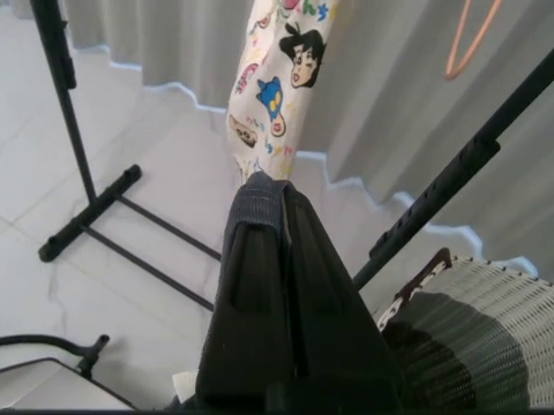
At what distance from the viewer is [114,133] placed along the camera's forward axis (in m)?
1.258

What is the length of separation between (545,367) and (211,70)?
4.050 feet

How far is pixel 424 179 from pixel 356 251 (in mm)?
327

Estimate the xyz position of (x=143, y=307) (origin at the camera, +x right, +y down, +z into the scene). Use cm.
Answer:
(-35.1, 26.1, 94.4)

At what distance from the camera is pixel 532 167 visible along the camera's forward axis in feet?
3.552

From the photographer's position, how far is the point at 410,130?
113.5cm

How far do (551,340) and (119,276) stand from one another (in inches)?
38.58

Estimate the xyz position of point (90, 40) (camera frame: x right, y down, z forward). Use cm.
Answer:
(-76.6, -68.6, 145.0)

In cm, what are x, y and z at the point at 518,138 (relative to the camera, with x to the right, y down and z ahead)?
(63.1, -18.1, 103.4)

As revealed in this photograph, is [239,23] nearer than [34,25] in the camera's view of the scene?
Yes

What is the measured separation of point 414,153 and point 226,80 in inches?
27.15

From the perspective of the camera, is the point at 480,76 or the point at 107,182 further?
the point at 107,182

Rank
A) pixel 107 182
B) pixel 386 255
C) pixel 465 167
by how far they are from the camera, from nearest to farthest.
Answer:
pixel 465 167 < pixel 386 255 < pixel 107 182

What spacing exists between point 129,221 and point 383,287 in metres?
0.787

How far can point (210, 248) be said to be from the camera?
1088 mm

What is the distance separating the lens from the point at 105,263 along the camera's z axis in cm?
98.4

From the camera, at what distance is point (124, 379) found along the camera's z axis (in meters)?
0.841

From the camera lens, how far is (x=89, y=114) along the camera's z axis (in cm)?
127.9

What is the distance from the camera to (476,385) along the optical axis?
88.7 cm

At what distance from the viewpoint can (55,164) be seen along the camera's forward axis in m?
1.127

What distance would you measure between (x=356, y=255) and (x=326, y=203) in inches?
8.12

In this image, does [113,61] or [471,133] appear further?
[113,61]

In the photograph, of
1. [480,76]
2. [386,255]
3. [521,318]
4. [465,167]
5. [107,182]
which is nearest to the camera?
[465,167]
